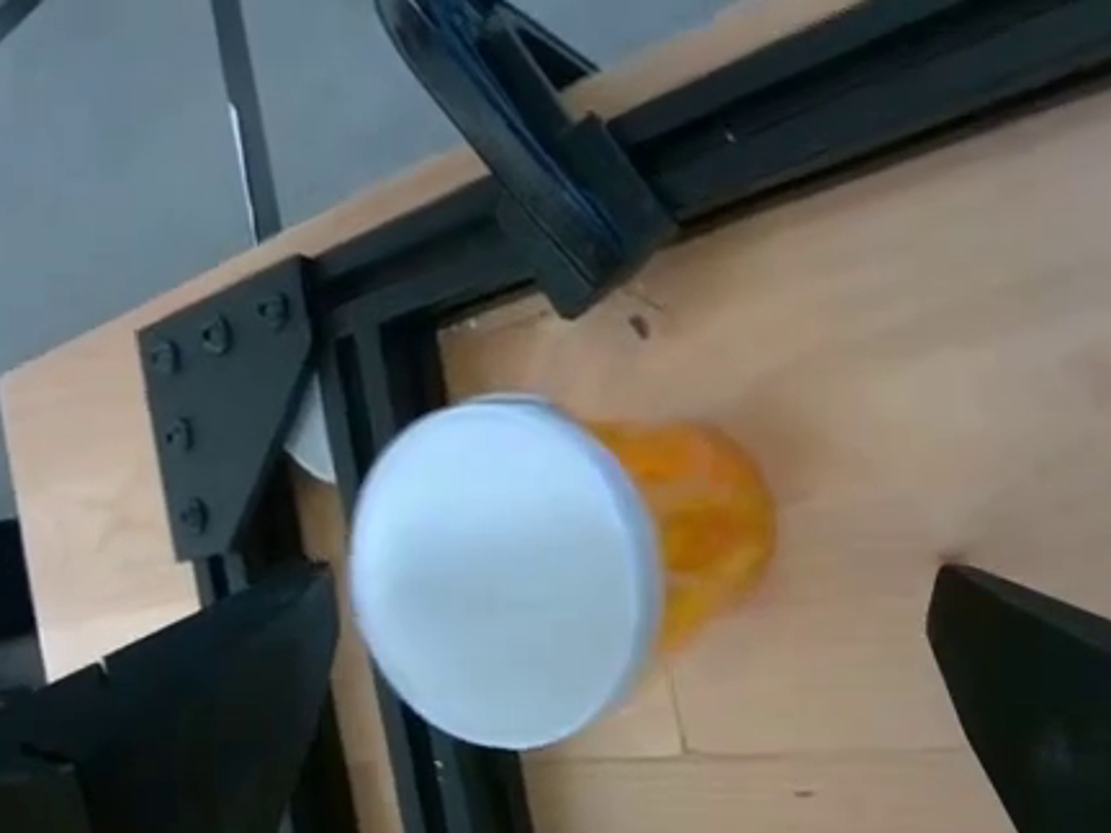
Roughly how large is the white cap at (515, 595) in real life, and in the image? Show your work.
Physical size ~ 4.5 cm
Opposite edges: (426, 417), (580, 725)
Apparent size = sqrt((580 - 426)**2 + (725 - 417)**2) = 344 px
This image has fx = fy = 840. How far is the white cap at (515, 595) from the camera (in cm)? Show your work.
Distance from the camera = focal length * physical size / apparent size = 840 * 4.5 / 344 = 11.0 cm
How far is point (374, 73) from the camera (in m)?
1.295
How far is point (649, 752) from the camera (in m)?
0.173
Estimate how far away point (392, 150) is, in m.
1.286
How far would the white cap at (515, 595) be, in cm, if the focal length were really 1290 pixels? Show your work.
Distance from the camera = focal length * physical size / apparent size = 1290 * 4.5 / 344 = 16.9 cm
